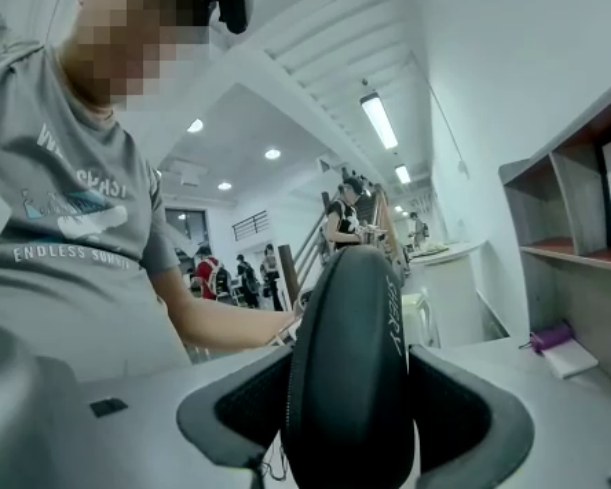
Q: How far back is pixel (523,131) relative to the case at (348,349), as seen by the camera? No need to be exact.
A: ~12 inches
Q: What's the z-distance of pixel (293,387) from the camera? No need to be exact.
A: ~3 inches
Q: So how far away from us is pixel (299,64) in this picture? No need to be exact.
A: ~61 inches
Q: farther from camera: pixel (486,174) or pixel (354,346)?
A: pixel (486,174)
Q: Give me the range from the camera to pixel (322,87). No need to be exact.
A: ~73 inches
